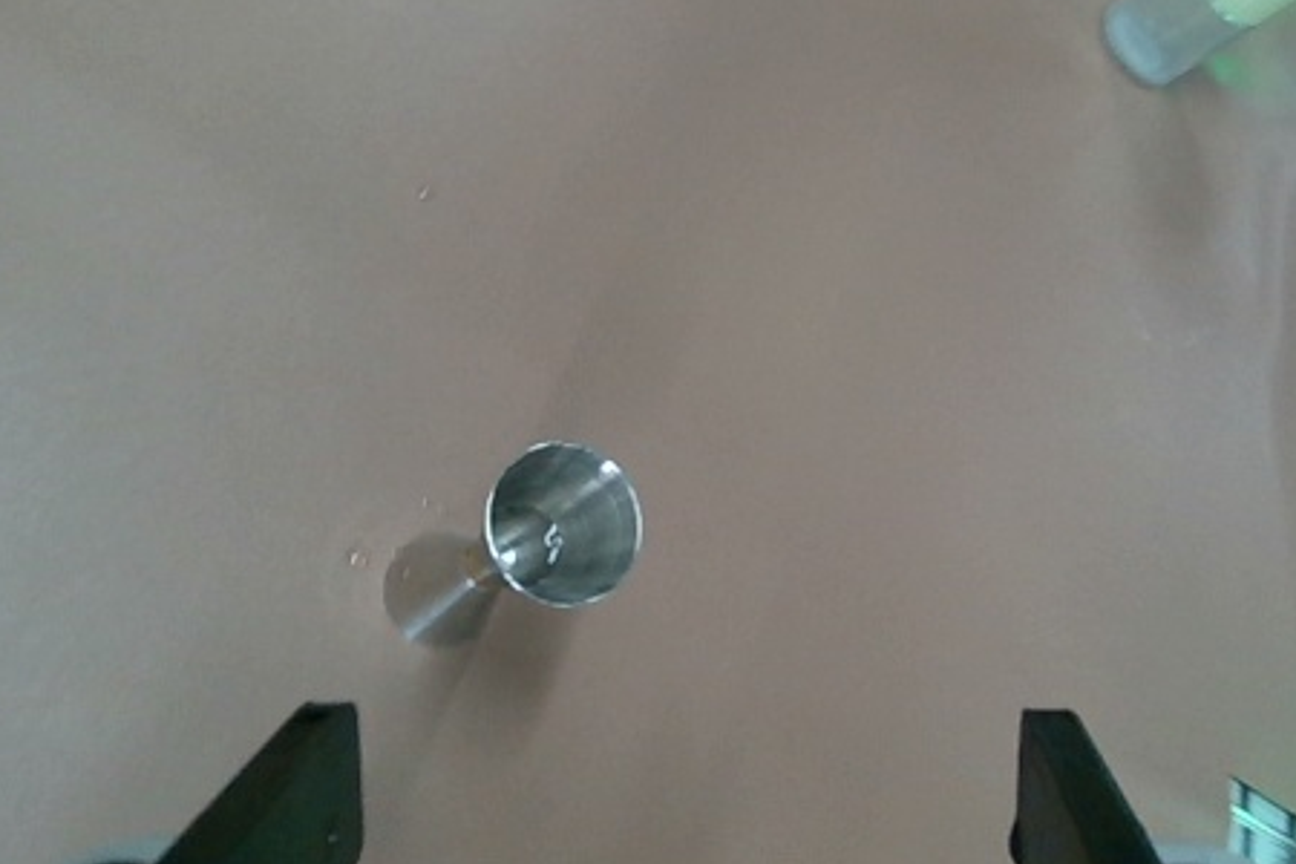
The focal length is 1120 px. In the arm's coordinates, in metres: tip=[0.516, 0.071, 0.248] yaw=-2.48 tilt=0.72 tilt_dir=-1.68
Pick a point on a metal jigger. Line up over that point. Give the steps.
Metal jigger: at (563, 525)
Going straight down, the gripper lands at: (336, 760)
Offset right in the image ≈ 0.038 m
Offset up in the image ≈ 0.063 m
Image right, in the arm's axes = (cos(yaw), sin(yaw)) = (cos(-2.48), sin(-2.48)) = (-0.789, -0.614)
Image up, in the arm's axes = (-sin(yaw), cos(yaw)) = (0.614, -0.789)
Move = offset right × image right + offset up × image up = 0.038 × (-0.789, -0.614) + 0.063 × (0.614, -0.789) = (0.009, -0.073) m
Goal = tip + move = (0.516, 0.071) + (0.009, -0.073) = (0.525, -0.002) m
Distance to move = √(0.009² + (-0.073)²) = 0.074 m
Lined up before moving (within 0.02 m)? 0.074 ≥ 0.02, so no
